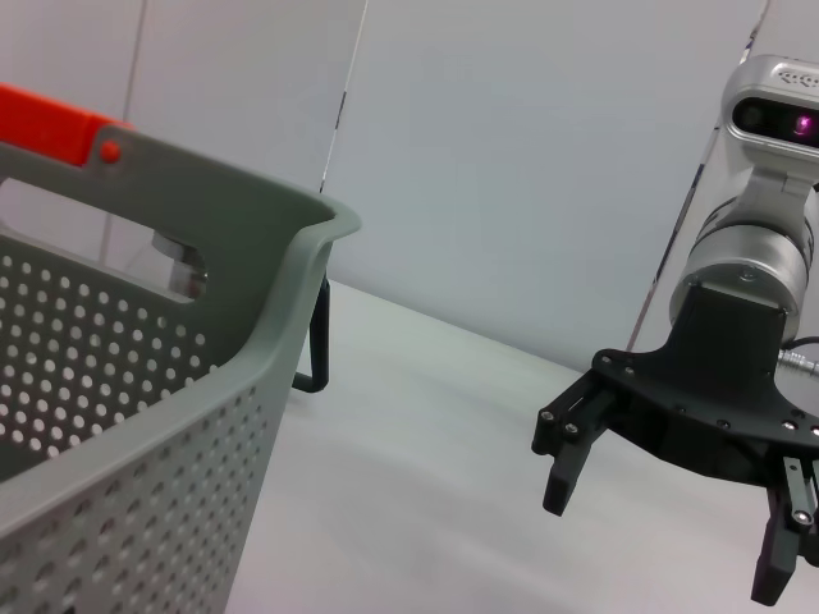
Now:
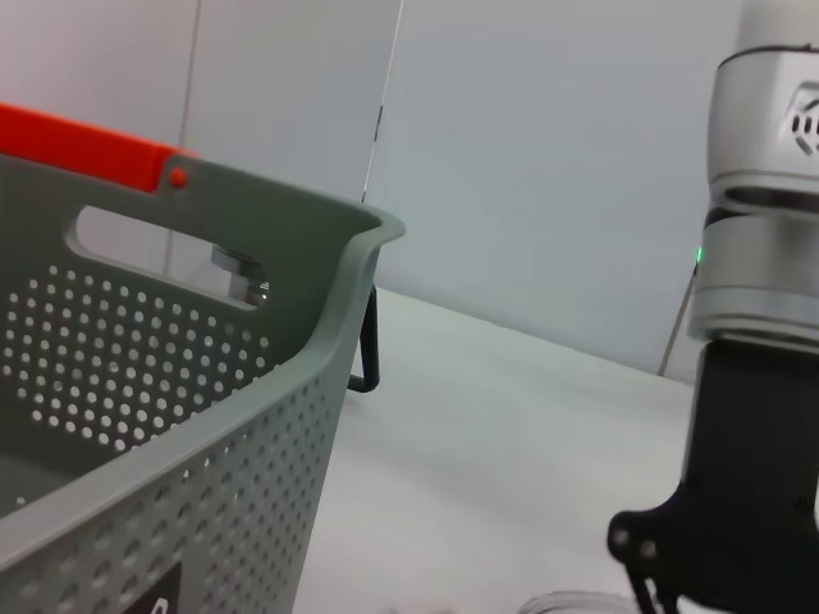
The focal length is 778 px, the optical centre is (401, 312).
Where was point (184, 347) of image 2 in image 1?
[111, 340]
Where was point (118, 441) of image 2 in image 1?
[33, 440]
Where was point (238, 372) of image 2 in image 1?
[170, 372]
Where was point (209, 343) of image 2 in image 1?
[138, 337]
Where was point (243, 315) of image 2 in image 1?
[178, 308]
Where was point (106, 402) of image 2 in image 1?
[22, 396]
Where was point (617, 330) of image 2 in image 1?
[574, 336]
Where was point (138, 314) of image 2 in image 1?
[60, 301]
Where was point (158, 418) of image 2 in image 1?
[78, 418]
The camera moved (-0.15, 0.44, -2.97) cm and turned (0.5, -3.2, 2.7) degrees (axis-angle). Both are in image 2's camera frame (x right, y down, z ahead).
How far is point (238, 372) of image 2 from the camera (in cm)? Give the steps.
Same point in image 1: (170, 372)
Lens distortion: small
Without the rotation = (170, 372) rotated by (-0.5, 3.2, -2.7) degrees = (220, 388)
Parallax in x = 220 − 238 = -18 px
Pixels from centre = 220 − 401 = -181 px
Depth = (focal length × move right − pixels from centre × move ahead) ÷ parallax = (778 × (-0.15) − (-181) × (-2.97)) ÷ (-18) = (-116.7 − 537.57) ÷ (-18) = -654.27 ÷ (-18) = 36.3 cm
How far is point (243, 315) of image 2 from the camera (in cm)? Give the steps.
Same point in image 1: (178, 308)
Lens distortion: small
Without the rotation = (178, 308) rotated by (-0.5, 3.2, -2.7) degrees = (225, 324)
Parallax in x = 225 − 243 = -18 px
Pixels from centre = 225 − 401 = -176 px
Depth = (focal length × move right − pixels from centre × move ahead) ÷ parallax = (778 × (-0.15) − (-176) × (-2.97)) ÷ (-18) = (-116.7 − 522.72) ÷ (-18) = -639.42 ÷ (-18) = 35.5 cm
